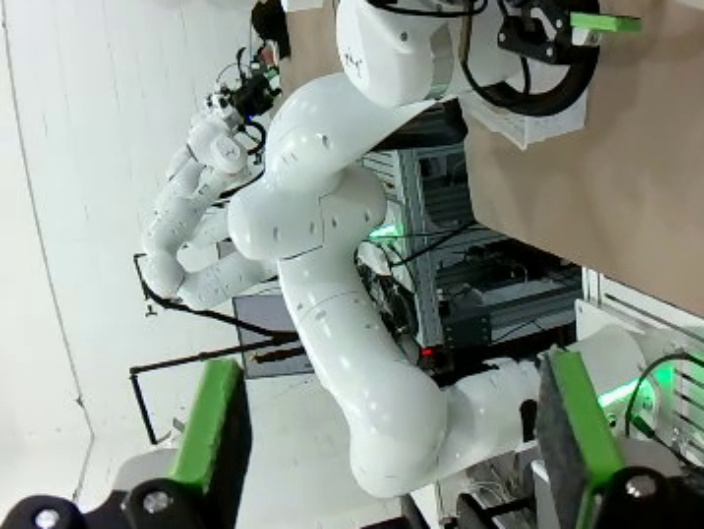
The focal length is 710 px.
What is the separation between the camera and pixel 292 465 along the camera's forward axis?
3.76 m

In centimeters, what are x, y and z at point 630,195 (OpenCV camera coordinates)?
(25.8, -6.1, 62.9)

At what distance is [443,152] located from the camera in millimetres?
1977

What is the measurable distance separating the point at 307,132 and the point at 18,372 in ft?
13.86

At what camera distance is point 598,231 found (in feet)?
2.29

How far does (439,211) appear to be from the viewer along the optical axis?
6.929ft

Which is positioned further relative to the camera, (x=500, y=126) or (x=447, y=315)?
(x=447, y=315)

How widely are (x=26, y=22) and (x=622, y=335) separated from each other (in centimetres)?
414.3

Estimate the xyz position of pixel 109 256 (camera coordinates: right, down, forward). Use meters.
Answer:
(-1.533, -0.032, 4.355)

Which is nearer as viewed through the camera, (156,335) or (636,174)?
(636,174)

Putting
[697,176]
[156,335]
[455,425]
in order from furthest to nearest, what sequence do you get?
[156,335] → [455,425] → [697,176]

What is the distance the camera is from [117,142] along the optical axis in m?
4.24

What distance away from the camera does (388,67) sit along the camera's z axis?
1.810 ft

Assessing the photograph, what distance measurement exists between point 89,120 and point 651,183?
4117 mm

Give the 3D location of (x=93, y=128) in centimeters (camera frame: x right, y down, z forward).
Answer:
(-160.4, -81.7, 417.9)

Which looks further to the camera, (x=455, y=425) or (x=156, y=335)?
(x=156, y=335)

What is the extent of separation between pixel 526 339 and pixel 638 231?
1762 mm

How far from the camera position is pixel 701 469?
78.4 cm

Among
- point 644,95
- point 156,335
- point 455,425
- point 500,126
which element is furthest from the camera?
point 156,335

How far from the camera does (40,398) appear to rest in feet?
14.34

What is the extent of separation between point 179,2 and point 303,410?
8.587ft

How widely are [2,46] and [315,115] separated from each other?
13.022ft

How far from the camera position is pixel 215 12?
4.29 meters
